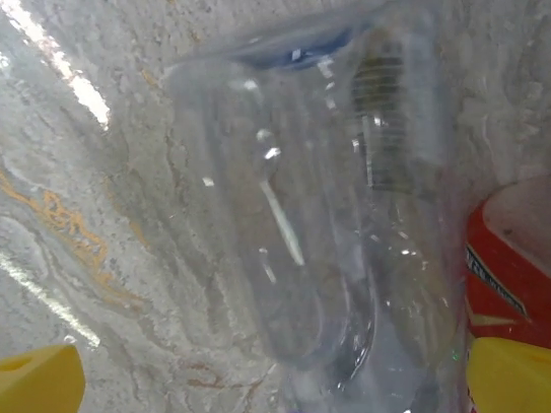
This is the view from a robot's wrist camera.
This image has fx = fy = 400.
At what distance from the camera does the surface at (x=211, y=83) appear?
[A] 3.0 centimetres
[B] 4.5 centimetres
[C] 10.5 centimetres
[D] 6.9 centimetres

C

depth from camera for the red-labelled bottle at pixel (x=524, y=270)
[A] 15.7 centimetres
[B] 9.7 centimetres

B

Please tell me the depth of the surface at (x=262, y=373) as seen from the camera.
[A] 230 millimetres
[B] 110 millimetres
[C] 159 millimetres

C

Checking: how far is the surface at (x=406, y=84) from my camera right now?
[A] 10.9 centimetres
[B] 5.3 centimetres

A

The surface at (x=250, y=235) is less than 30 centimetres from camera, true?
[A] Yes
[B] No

A

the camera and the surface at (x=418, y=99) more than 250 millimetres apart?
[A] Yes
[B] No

B

